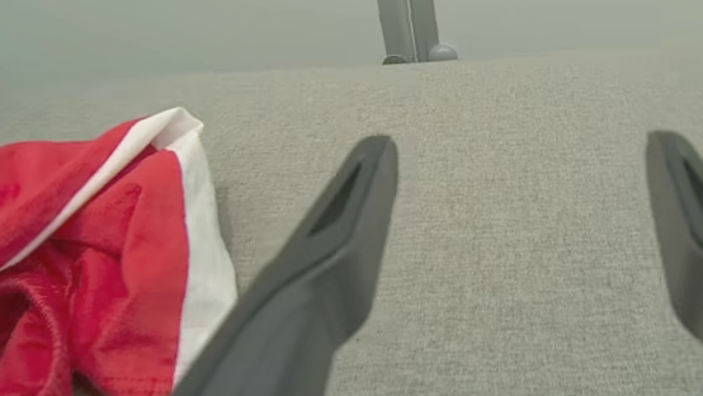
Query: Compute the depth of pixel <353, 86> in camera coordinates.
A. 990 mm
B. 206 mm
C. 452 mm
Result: C. 452 mm
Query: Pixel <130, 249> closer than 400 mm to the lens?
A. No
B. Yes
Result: B. Yes
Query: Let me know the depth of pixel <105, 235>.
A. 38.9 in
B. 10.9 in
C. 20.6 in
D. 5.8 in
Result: B. 10.9 in
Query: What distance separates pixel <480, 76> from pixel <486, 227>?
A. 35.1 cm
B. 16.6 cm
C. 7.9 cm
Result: B. 16.6 cm
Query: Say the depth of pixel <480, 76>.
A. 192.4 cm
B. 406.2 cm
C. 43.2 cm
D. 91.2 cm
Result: C. 43.2 cm
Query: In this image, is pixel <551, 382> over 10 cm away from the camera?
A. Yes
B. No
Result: A. Yes
